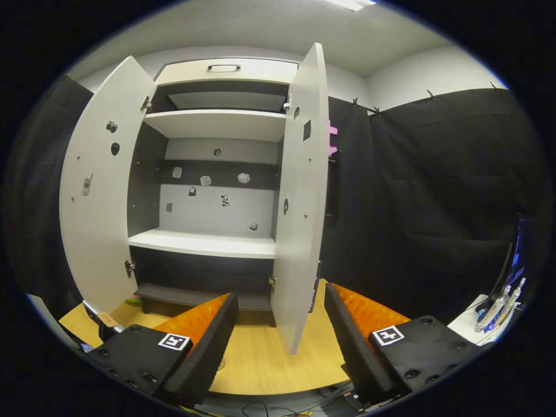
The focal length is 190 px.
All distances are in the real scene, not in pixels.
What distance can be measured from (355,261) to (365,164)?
0.800m

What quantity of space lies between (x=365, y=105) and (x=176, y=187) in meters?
1.576

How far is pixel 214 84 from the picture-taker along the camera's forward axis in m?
0.521

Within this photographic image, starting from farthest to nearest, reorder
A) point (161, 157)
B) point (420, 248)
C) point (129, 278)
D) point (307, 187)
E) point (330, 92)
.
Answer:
point (330, 92) → point (420, 248) → point (161, 157) → point (129, 278) → point (307, 187)

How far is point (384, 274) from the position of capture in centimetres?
104.5

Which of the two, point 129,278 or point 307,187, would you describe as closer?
point 307,187

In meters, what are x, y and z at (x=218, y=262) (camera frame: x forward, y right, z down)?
(0.826, -0.290, 0.293)

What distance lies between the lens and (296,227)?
365 mm

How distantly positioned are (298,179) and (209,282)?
0.607 metres

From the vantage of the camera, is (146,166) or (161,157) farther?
(161,157)

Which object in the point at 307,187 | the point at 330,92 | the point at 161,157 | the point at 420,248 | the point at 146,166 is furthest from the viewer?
the point at 330,92

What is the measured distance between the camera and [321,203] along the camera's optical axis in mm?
280

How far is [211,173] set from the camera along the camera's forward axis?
807 mm

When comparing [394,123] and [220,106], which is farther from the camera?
[394,123]

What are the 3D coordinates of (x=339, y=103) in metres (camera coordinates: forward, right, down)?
(1.159, 0.479, -0.920)

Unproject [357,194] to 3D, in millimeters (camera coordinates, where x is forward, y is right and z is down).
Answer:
(1195, 548, -114)

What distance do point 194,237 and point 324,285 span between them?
87.8cm

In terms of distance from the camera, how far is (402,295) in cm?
85.6

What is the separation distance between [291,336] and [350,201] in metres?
1.053

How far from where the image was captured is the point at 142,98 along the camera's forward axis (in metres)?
0.360

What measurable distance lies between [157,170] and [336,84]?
1.967 meters

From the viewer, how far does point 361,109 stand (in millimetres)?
1185

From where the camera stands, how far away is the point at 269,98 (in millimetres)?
672
